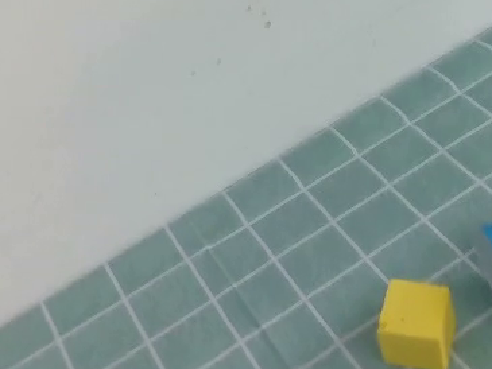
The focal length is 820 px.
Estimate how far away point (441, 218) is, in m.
0.552
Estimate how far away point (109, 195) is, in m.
0.567
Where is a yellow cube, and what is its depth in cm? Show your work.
Position in the image: (415, 319)
Opposite edges: (410, 367), (424, 283)
Size in the image = √((424 - 410)² + (367 - 283)²) = 85 px
Actual size ≈ 4.8 cm
Distance = focal length · actual size / size in the image = 820 · 4.8 / 85 = 46.3 cm
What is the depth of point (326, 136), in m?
0.636
